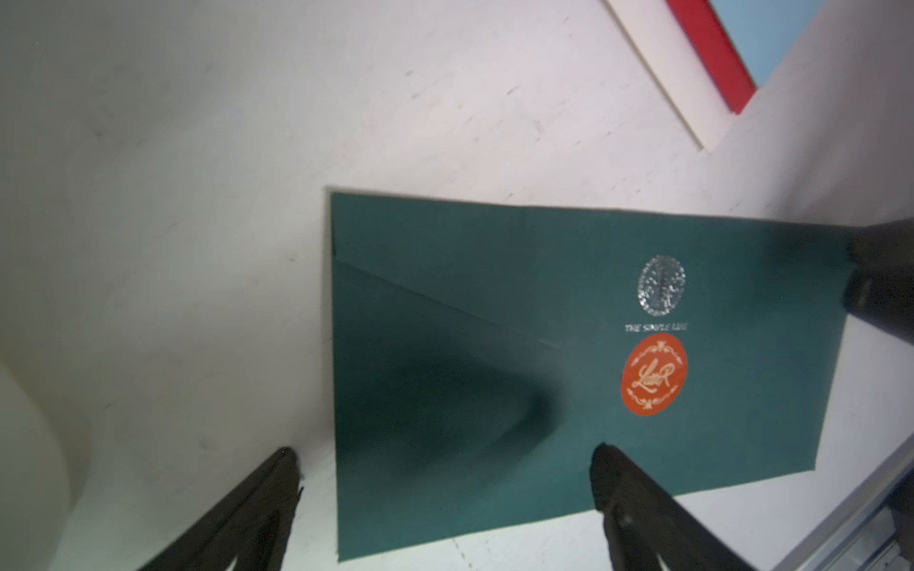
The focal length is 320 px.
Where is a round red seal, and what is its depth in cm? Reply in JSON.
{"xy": [655, 371], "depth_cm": 12.2}
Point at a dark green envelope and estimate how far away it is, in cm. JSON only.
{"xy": [487, 306], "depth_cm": 10.1}
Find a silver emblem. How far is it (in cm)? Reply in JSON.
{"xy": [661, 282], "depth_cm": 11.5}
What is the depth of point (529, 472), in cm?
11.6
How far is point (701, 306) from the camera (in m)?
0.121
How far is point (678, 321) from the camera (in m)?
0.120
